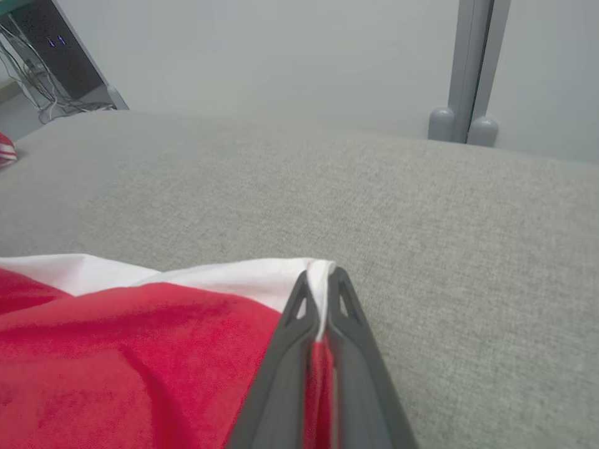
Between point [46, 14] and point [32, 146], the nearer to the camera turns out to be point [32, 146].
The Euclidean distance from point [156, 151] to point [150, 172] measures 4.1 centimetres.
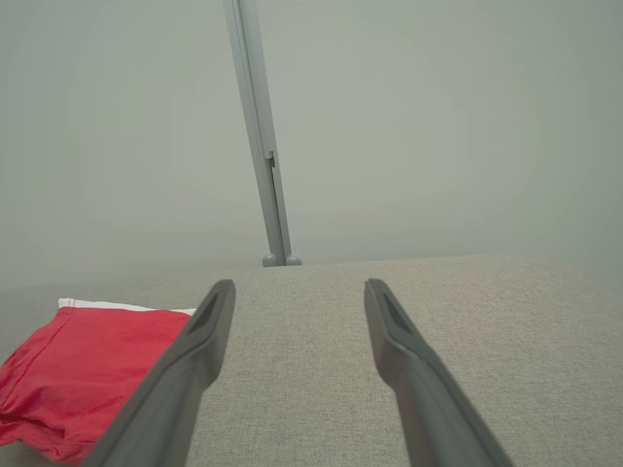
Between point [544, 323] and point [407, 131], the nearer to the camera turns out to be point [544, 323].
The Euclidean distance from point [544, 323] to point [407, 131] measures 45.7 centimetres.
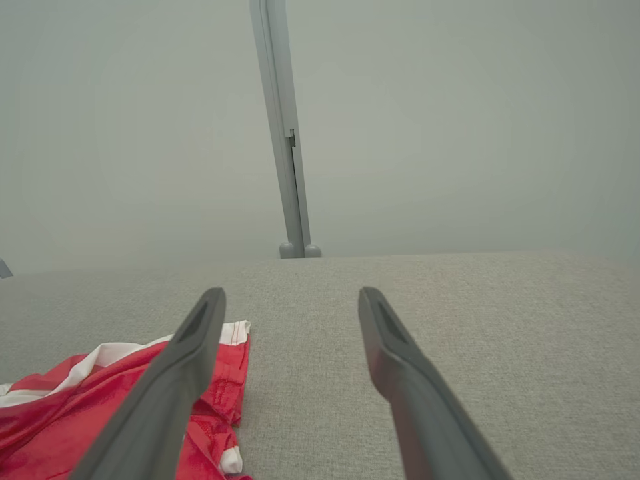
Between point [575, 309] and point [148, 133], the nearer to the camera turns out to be point [575, 309].
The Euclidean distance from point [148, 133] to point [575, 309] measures 79.9 centimetres.
